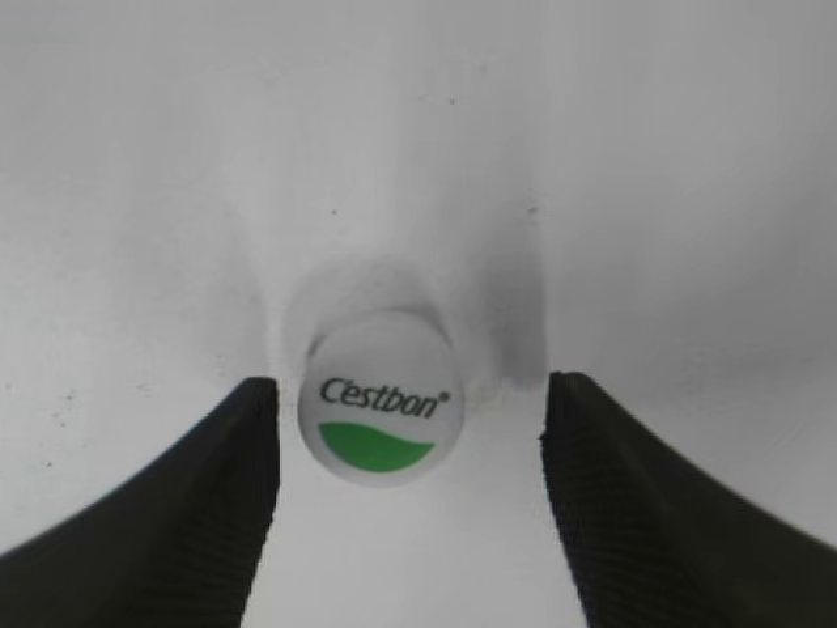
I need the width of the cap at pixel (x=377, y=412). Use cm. 2.8cm
